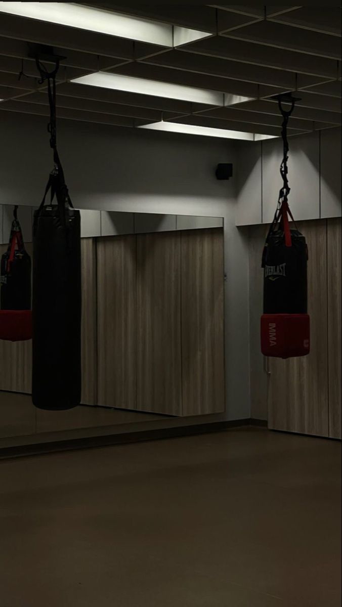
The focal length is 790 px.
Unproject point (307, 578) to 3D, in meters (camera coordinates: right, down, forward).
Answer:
(0.67, 1.36, 3.88)

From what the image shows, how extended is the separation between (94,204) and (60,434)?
2.25m

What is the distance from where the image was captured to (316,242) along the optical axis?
809 cm

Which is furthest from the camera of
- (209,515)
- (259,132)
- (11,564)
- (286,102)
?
(259,132)

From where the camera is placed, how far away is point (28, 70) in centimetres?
559

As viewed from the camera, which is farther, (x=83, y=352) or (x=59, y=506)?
(x=83, y=352)

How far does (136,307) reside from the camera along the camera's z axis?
7945 mm

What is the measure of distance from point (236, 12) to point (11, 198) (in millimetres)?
3381

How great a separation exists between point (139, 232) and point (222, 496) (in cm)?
311

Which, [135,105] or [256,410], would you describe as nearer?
[135,105]

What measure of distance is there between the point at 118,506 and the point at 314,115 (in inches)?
154

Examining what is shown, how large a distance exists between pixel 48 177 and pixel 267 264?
289 cm

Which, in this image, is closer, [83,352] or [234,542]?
[234,542]

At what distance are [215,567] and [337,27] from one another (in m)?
3.18

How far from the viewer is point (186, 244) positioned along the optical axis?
830 cm

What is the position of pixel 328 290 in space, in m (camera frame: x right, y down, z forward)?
(1.59, -0.13, 7.97)

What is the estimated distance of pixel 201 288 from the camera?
331 inches

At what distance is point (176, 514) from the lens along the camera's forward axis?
17.6ft

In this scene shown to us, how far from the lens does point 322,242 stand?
8.03 meters

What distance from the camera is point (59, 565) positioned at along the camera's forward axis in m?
4.29

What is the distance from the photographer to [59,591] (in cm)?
388

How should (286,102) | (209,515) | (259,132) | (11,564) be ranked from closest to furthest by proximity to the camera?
(11,564) → (209,515) → (286,102) → (259,132)

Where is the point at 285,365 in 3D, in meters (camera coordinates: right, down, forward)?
(1.22, 0.66, 8.40)
